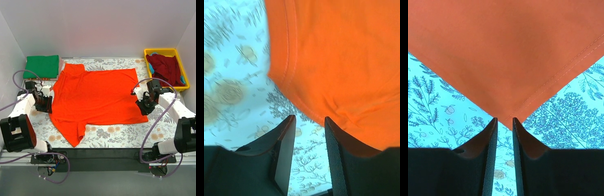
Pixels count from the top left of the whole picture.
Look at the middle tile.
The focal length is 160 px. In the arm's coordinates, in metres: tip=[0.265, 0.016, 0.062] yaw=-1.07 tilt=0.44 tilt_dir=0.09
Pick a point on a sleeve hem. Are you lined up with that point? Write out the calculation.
Sleeve hem: at (289, 78)
Going straight down, the gripper lands at: (302, 97)
Offset right in the image: about -0.013 m
Offset up in the image: about 0.024 m
Image right, in the arm's axes = (cos(yaw), sin(yaw)) = (cos(-1.07), sin(-1.07)) = (0.480, -0.877)
Image up, in the arm's axes = (-sin(yaw), cos(yaw)) = (0.877, 0.480)
Move = offset right * image right + offset up * image up = -0.013 * (0.480, -0.877) + 0.024 * (0.877, 0.480) = (0.015, 0.023) m
Goal = tip + move = (0.265, 0.016) + (0.015, 0.023) = (0.280, 0.039) m
Length of the move = sqrt(0.015^2 + 0.023^2) = 0.027 m
Lined up (within 0.02 m)? 0.027 >= 0.02, so no
